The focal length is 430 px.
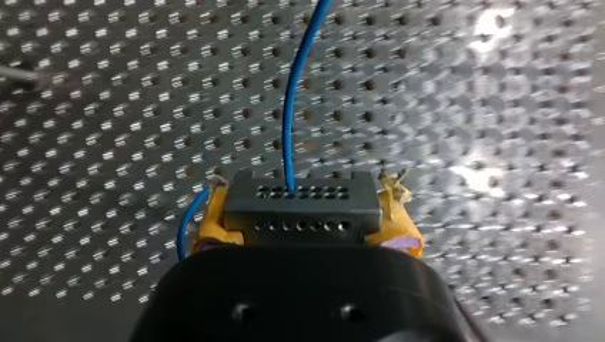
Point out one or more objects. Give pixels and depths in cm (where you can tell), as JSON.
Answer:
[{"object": "grey connector", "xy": [300, 194], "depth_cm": 12.9}, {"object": "blue cable", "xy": [290, 93]}]

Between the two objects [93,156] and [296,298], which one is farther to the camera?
[93,156]

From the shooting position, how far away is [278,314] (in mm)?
76

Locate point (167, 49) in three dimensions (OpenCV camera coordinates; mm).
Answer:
(-92, -91, 292)

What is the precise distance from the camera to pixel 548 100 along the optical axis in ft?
0.914

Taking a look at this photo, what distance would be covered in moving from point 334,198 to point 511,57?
0.699 feet

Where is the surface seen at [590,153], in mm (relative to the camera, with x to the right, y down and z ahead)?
(187, -20, 282)

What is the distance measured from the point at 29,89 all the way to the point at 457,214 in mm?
307

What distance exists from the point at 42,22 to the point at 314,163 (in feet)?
0.691

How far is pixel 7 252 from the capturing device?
0.315 meters

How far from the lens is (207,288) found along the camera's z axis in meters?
0.081

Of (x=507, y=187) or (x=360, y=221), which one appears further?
(x=507, y=187)

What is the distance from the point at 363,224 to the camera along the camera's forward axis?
0.124m

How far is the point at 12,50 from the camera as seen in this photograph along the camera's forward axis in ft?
0.979

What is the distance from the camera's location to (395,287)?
0.081 m

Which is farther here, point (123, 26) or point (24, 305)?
point (24, 305)

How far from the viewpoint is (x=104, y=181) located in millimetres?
304

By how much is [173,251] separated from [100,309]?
0.071 m
